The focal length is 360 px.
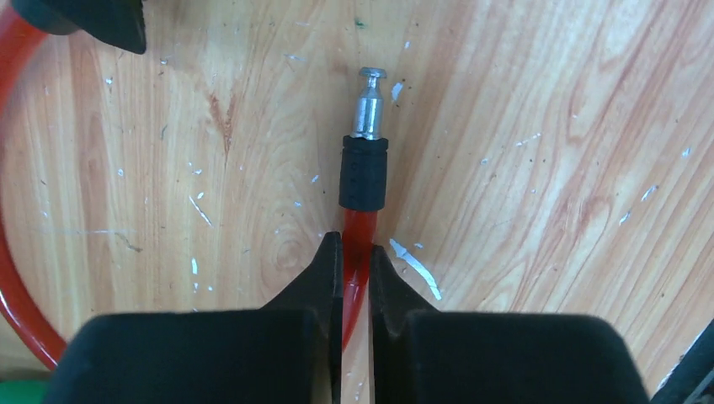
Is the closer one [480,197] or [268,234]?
[480,197]

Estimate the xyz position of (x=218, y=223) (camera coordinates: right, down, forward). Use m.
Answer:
(-0.065, 0.008, 0.163)

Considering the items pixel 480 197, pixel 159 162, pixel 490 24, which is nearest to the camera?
pixel 490 24

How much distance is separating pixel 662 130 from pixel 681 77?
0.016 metres

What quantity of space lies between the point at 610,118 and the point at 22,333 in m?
0.316

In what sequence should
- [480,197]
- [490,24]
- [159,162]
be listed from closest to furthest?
[490,24] → [480,197] → [159,162]

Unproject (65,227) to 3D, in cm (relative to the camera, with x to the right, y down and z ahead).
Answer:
(-15.2, 1.1, 18.2)

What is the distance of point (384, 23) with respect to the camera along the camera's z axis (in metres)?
0.122

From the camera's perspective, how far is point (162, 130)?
0.501ft

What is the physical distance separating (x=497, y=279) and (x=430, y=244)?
31 mm

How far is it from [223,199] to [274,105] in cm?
4.8

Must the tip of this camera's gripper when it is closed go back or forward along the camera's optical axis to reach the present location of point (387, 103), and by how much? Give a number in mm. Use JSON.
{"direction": "back", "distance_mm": 19}

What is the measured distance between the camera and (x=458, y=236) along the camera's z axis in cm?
14.3

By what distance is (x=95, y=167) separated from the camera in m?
0.166

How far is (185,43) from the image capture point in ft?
0.451

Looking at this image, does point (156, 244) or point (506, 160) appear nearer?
point (506, 160)

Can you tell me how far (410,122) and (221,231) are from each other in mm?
97

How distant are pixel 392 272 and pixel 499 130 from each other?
0.063 metres

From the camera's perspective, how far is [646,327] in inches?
5.57

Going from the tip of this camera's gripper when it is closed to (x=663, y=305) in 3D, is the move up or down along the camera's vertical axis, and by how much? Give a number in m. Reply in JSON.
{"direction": "down", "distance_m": 0.019}

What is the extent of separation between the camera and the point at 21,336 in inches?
8.43

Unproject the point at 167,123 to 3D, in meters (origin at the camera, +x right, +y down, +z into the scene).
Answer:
(-0.082, -0.034, 0.151)

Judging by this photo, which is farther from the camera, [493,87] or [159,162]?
[159,162]

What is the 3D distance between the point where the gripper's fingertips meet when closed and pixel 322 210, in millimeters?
23

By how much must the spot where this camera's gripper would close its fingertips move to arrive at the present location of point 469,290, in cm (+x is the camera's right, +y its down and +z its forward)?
(4.5, 1.7, 0.1)

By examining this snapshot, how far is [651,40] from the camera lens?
0.109m

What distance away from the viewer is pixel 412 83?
0.127m
